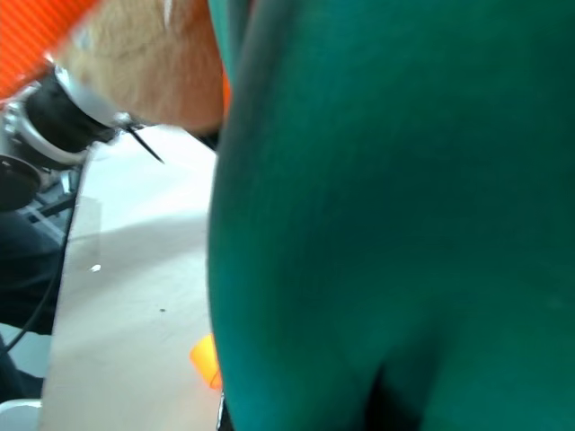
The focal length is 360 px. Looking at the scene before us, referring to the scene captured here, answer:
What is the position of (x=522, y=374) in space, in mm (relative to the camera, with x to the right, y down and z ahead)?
(45, 30, 65)

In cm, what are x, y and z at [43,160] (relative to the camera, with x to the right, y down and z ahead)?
(-18.8, -4.3, 27.6)

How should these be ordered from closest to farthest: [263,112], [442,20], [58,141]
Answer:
1. [442,20]
2. [263,112]
3. [58,141]

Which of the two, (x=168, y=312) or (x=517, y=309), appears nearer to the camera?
(x=517, y=309)

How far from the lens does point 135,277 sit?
13.47 inches

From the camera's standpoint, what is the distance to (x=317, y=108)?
3.28 inches

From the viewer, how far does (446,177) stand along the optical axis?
0.063 metres

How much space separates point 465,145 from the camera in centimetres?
6.2

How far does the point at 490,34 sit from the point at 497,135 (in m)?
0.027

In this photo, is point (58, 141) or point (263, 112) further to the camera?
point (58, 141)

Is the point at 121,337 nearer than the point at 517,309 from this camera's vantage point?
No

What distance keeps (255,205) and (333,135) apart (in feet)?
0.082

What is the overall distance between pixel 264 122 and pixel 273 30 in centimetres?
2.1

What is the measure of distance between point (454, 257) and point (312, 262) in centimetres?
2.7

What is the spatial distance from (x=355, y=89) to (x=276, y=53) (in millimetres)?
20

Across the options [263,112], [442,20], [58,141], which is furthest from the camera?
[58,141]

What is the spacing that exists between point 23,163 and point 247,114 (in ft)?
0.876

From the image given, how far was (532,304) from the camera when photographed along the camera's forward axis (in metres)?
0.063

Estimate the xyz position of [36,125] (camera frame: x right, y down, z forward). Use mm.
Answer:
(-182, -67, 259)

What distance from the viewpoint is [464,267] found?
6.7cm

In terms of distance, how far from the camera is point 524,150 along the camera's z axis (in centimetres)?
6.2

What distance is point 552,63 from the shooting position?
75mm

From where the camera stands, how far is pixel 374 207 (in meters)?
0.068
